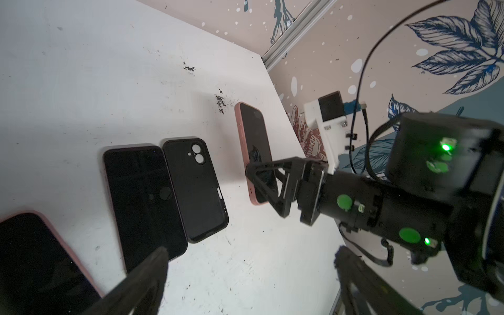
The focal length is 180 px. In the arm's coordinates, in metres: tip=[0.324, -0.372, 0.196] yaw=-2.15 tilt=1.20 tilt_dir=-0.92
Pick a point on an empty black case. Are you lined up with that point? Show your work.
Empty black case: at (194, 188)
Where the gripper would land, going straight down: (146, 273)
Gap right in the image ≈ 0.037 m
Gap up in the image ≈ 0.108 m
Image right, in the arm's axes = (cos(yaw), sin(yaw)) = (cos(-2.15), sin(-2.15)) = (-0.547, -0.837)
Image up, in the arm's axes = (-sin(yaw), cos(yaw)) = (0.837, -0.547)
Move = gap right × image right + gap up × image up = 0.037 × (-0.547, -0.837) + 0.108 × (0.837, -0.547) = (0.070, -0.090) m
Target = tip + move = (0.324, -0.372) + (0.070, -0.090) = (0.394, -0.462) m
Distance to move = √(0.070² + (-0.090)²) = 0.114 m
Lined up (within 0.02 m)? 0.114 ≥ 0.02, so no
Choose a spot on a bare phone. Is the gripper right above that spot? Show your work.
Bare phone: at (145, 201)
Where the gripper would land, going straight down: (146, 273)
Gap right in the image ≈ -0.025 m
Gap up in the image ≈ 0.072 m
Image right, in the arm's axes = (cos(yaw), sin(yaw)) = (cos(-2.15), sin(-2.15)) = (-0.547, -0.837)
Image up, in the arm's axes = (-sin(yaw), cos(yaw)) = (0.837, -0.547)
Move = gap right × image right + gap up × image up = -0.025 × (-0.547, -0.837) + 0.072 × (0.837, -0.547) = (0.074, -0.018) m
Target = tip + move = (0.324, -0.372) + (0.074, -0.018) = (0.398, -0.390) m
Distance to move = √(0.074² + (-0.018)²) = 0.076 m
Lined up (within 0.02 m)? 0.076 ≥ 0.02, so no
